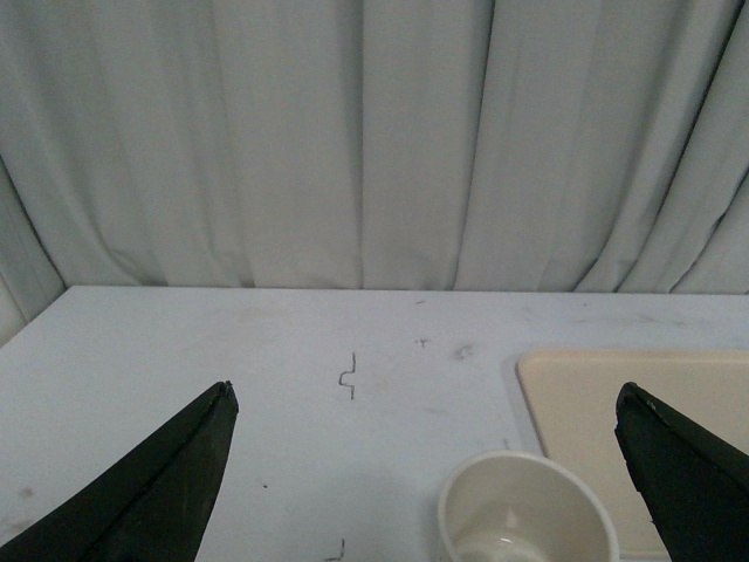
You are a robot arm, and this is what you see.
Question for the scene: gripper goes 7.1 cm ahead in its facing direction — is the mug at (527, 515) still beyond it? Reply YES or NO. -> YES
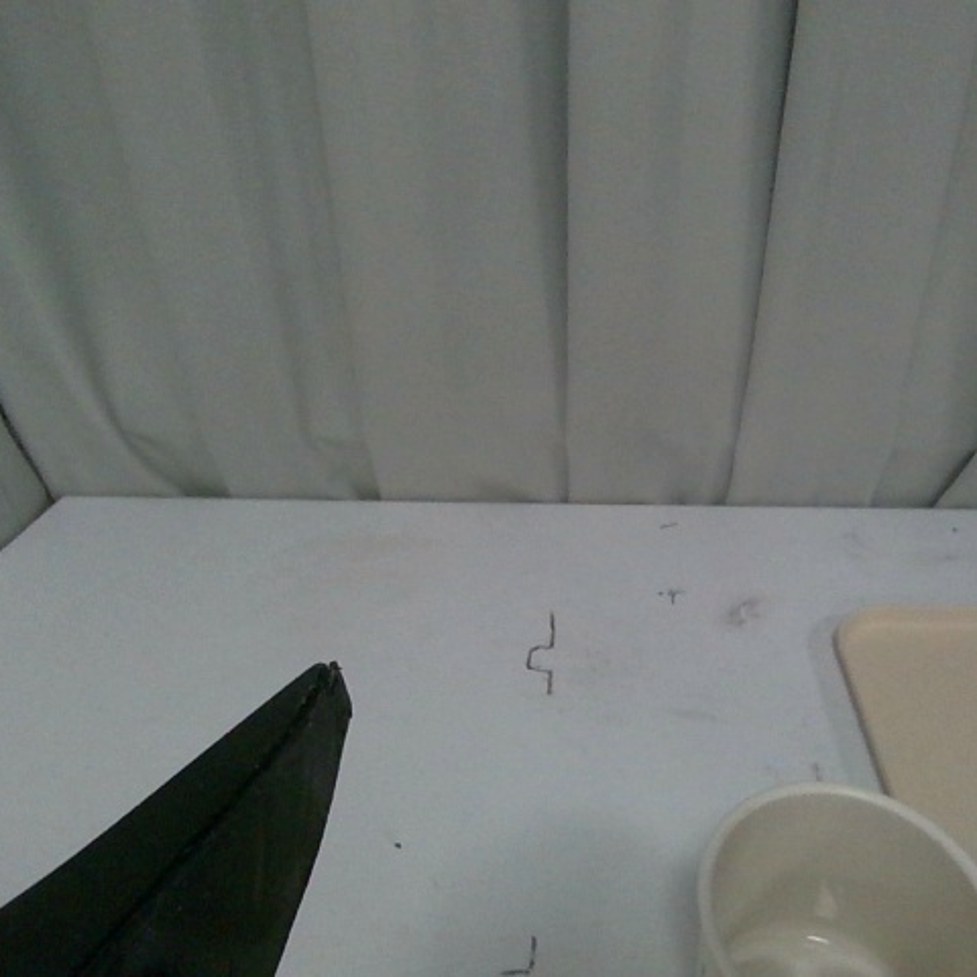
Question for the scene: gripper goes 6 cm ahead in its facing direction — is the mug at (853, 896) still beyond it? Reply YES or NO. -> YES
